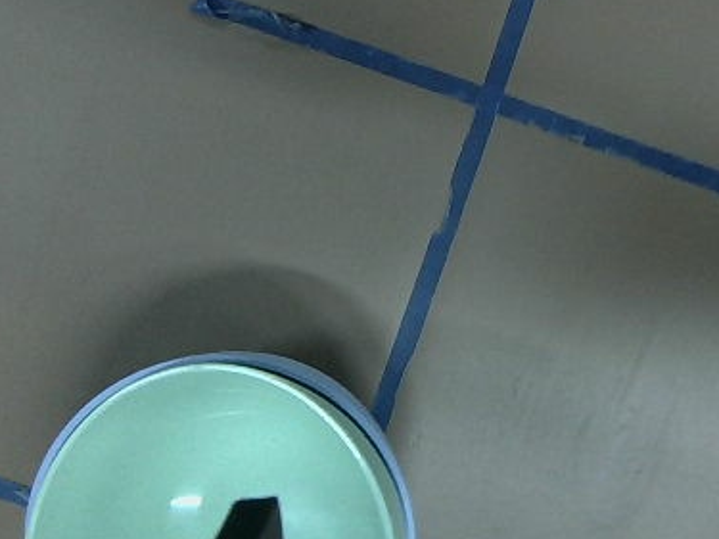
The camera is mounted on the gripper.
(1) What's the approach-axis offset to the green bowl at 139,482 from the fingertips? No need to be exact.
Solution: about 22 centimetres
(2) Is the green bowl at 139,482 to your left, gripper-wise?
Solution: yes
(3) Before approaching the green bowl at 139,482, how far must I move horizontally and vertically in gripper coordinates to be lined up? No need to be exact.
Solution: 16 centimetres left / 9 centimetres down
